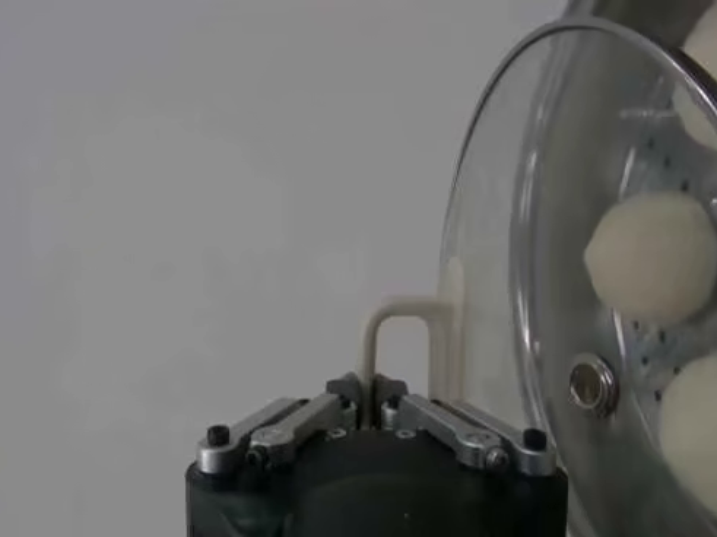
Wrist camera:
(1) Which is nearest the camera out of the spot at (x=412, y=145) and the baozi at (x=652, y=257)?
Solution: the baozi at (x=652, y=257)
(2) Estimate how far the baozi at (x=652, y=257) lies from the spot at (x=45, y=374) in the physical scene.
Solution: 572 mm
(3) Tell me the distance from the viewpoint to the spot at (x=273, y=66).
Solution: 506 mm
